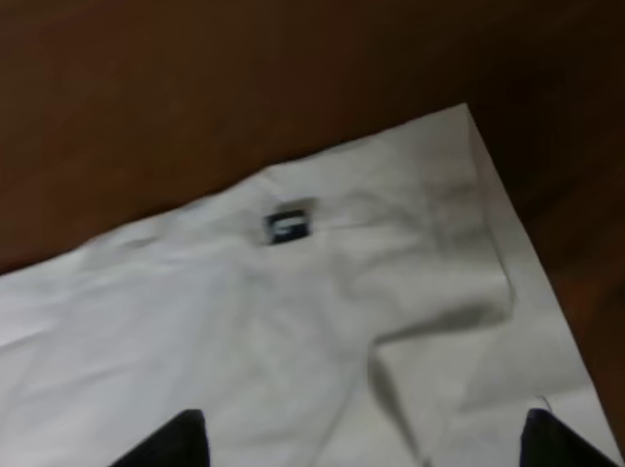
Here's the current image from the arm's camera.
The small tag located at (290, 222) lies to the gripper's left.
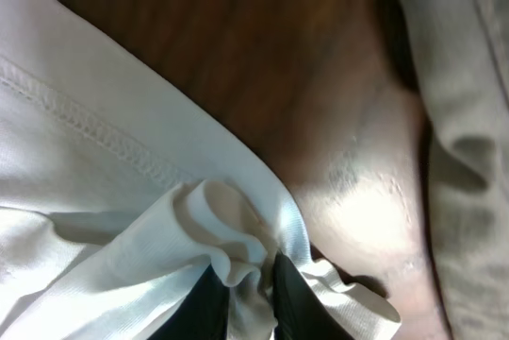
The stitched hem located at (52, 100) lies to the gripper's left.
